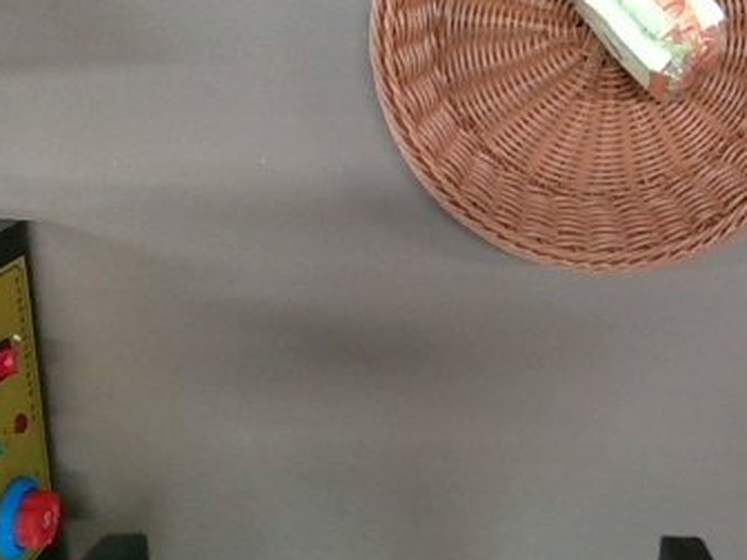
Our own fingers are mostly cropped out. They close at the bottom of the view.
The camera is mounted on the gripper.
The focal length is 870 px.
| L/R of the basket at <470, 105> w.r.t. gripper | right |
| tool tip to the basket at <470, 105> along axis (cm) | 42.8 |
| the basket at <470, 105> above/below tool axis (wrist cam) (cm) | up: 9.4 |
